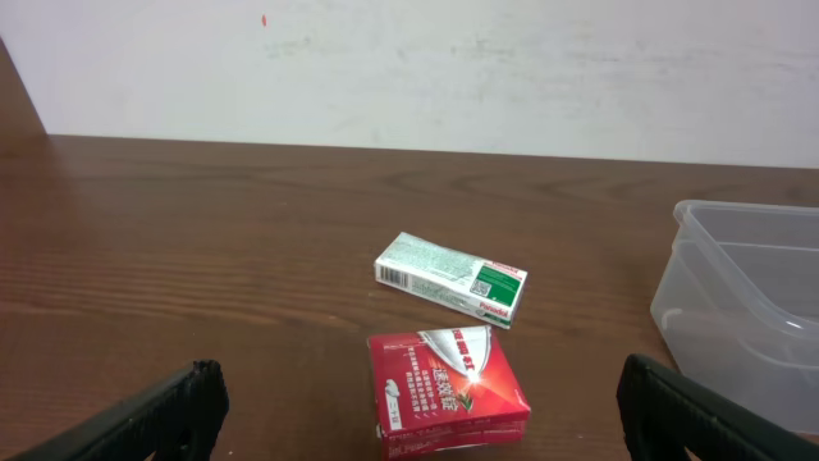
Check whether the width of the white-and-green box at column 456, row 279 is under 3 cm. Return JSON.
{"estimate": false}
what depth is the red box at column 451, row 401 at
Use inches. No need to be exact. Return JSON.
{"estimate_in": 9}
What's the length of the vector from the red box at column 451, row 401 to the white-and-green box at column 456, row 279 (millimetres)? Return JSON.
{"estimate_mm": 115}
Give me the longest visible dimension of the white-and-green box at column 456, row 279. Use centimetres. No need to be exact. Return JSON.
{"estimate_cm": 12}
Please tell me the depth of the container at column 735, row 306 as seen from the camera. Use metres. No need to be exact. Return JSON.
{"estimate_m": 0.24}
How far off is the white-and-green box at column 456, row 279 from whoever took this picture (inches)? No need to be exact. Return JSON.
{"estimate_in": 13}
